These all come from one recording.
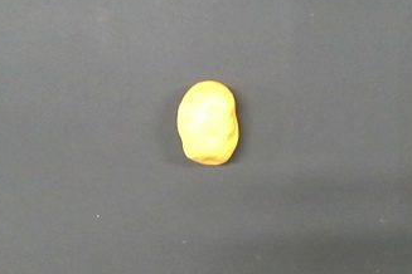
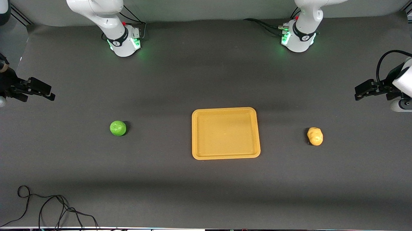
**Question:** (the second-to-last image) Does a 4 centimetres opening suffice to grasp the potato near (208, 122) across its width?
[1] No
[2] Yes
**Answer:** [1]

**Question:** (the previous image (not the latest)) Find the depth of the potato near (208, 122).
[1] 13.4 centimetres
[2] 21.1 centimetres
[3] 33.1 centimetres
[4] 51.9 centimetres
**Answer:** [4]

